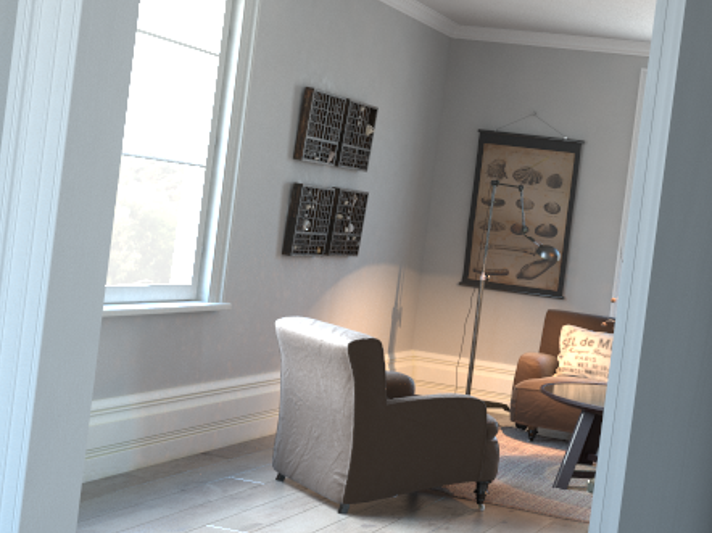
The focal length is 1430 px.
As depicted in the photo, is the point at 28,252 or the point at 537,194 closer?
the point at 28,252

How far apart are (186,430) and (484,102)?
400cm

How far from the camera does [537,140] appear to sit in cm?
1010

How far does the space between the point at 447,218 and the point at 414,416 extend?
4.09 metres

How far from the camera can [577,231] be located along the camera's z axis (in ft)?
32.9

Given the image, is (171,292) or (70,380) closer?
(70,380)

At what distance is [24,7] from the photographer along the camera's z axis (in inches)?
123

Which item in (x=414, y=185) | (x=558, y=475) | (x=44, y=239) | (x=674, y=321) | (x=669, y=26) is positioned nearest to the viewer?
(x=669, y=26)

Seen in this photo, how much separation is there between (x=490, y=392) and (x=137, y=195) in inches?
699

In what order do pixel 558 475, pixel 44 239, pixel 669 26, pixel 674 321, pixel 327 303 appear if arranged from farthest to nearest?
pixel 327 303, pixel 558 475, pixel 44 239, pixel 674 321, pixel 669 26

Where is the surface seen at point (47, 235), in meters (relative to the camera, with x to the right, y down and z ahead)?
(-0.64, -0.07, 3.13)

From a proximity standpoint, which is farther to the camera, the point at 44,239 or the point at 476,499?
the point at 476,499

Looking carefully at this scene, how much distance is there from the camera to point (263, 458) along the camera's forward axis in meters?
7.53

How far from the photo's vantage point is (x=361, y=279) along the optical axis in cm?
937

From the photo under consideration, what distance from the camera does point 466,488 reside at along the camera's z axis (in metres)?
7.19

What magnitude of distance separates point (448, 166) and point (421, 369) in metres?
1.49

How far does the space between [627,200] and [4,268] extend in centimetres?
723

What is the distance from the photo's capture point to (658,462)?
6.94 ft

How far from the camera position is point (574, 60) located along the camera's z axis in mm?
10049

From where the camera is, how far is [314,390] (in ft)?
21.8

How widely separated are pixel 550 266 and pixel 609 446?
26.8ft

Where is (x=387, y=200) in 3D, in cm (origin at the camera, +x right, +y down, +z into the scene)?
(21, -44, 962)

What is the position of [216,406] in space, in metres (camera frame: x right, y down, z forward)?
(-0.71, 0.73, 7.60)
